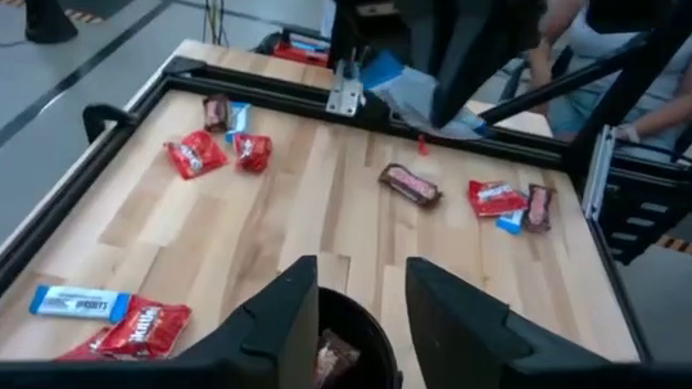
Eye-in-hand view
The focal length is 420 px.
Which is at a greater distance from the camera, the spot at pixel [461, 256] or the spot at pixel [108, 240]?
=> The spot at pixel [461, 256]
Depth estimate for the spot at pixel [402, 358], please. Report lengths in centimeters.
=> Roughly 45.4 centimeters
how far away is the spot at pixel [28, 136] from the camera in this shot
Report lengths in centimeters.
=> Roughly 173.7 centimeters
Is it the case that the spot at pixel [475, 244] lies farther from the camera than the spot at pixel [91, 281]?
=> Yep
How far back from the lens is the spot at pixel [39, 155], in centimeters?
=> Roughly 167.1 centimeters
How much is the distance from the spot at pixel [91, 281] to the spot at pixel [28, 136], in centimeters?
=> Roughly 173.3 centimeters
